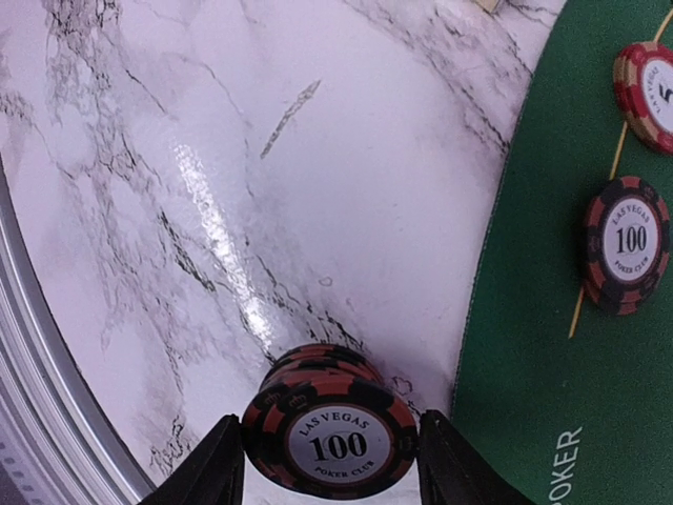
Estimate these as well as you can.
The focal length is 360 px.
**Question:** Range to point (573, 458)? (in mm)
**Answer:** Point (573, 458) lies at roughly 101 millimetres from the camera.

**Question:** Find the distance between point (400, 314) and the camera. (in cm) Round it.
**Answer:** Point (400, 314) appears at a camera distance of 10 centimetres.

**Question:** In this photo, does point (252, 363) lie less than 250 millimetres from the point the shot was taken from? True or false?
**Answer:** true

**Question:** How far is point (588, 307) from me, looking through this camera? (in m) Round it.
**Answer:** The camera sees point (588, 307) at a depth of 0.10 metres.

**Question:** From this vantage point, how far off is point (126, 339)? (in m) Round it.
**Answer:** Point (126, 339) is at a depth of 0.11 metres.

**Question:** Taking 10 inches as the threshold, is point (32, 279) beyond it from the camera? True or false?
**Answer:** false

